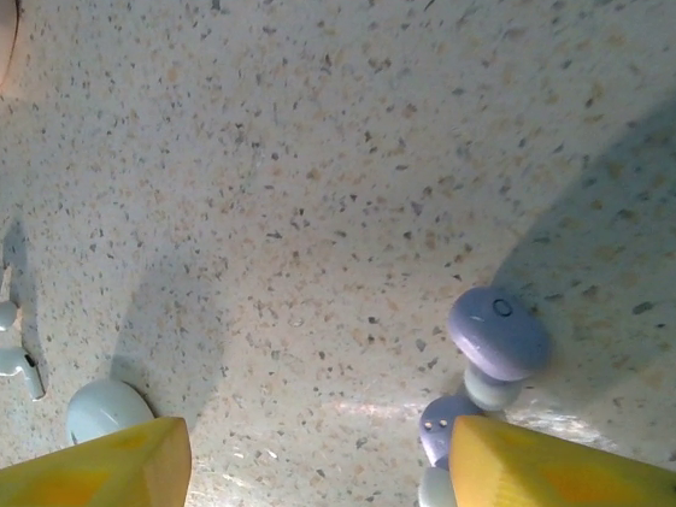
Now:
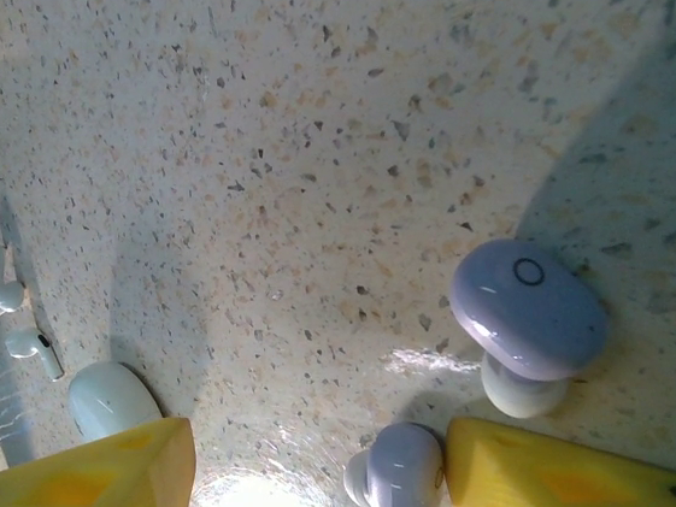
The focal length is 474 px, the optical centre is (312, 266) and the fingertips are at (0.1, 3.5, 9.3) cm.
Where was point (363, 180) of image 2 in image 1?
[384, 239]
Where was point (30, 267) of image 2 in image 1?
[31, 289]
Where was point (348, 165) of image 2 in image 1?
[373, 228]
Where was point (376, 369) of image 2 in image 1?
[378, 382]
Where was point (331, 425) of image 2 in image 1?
[332, 431]
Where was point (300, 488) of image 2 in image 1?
[294, 491]
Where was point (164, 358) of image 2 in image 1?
[172, 376]
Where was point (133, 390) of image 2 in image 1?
[135, 406]
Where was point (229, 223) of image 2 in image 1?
[263, 262]
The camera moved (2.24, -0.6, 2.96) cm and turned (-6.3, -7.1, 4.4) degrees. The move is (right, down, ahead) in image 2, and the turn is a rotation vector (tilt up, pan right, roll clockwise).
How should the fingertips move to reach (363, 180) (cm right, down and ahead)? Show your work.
In image 1: (384, 239)
Lens distortion: small
Without the rotation = (384, 239) rotated by (6.3, 7.1, -4.4) degrees = (442, 177)
Disparity in x = 442 - 363 = 79 px
Pixels from centre = 442 - 312 = 130 px
Depth = (focal length × move right - pixels from centre × move ahead) / disparity = (474 × 2.24 - 130 × 2.96) / 79 = (1061.76 - 384.8) / 79 = 676.96 / 79 = 8.6 cm
Right of the camera = (x - centre x) × depth / focal length = (363 - 312) × 8.6 / 474 = 0.9 cm
Down from the camera = (y - centre y) × depth / focal length = (180 - 266) × 8.6 / 474 = -1.6 cm
From the fingertips = (right, down, depth) - fingertips = (0.9, -1.6, 8.6) - (0.1, 3.5, 9.3) = (0.8, -5.1, -0.7) cm
Would the fingertips close on that exact spot? no
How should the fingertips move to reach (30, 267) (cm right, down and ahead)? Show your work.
In image 1: (31, 289)
Lens distortion: small
Without the rotation = (31, 289) rotated by (6.3, 7.1, -4.4) degrees = (106, 255)
Disparity in x = 106 - 30 = 76 px
Pixels from centre = 106 - 312 = -206 px
Depth = (focal length × move right - pixels from centre × move ahead) / disparity = (474 × 2.24 - (-206) × 2.96) / 76 = (1061.76 - (-609.76)) / 76 = 1671.52 / 76 = 22.0 cm
Right of the camera = (x - centre x) × depth / focal length = (30 - 312) × 22.0 / 474 = -13.1 cm
Down from the camera = (y - centre y) × depth / focal length = (267 - 266) × 22.0 / 474 = 0.0 cm
From the fingertips = (right, down, depth) - fingertips = (-13.1, 0.0, 22.0) - (0.1, 3.5, 9.3) = (-13.2, -3.5, 12.7) cm
Would the fingertips close on that exact spot? no
